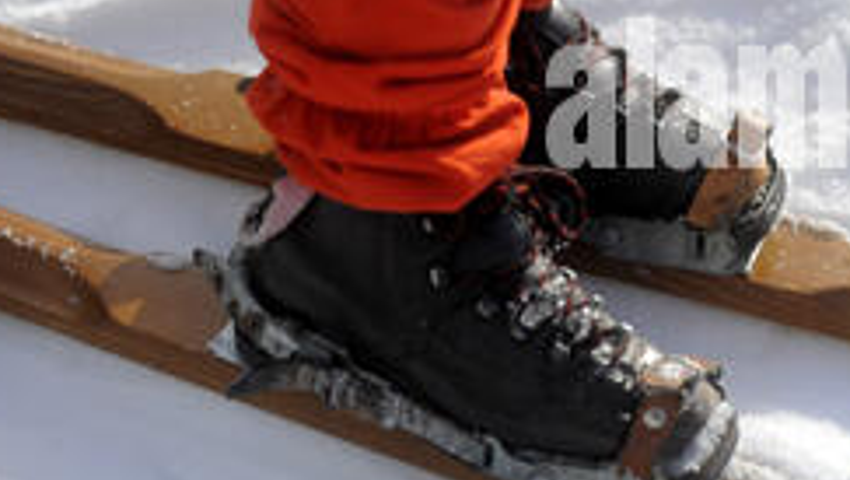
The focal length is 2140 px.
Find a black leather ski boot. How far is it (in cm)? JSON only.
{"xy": [477, 345], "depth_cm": 110.6}
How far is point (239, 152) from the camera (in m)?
1.312
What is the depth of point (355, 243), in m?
1.099
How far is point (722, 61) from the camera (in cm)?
145.7
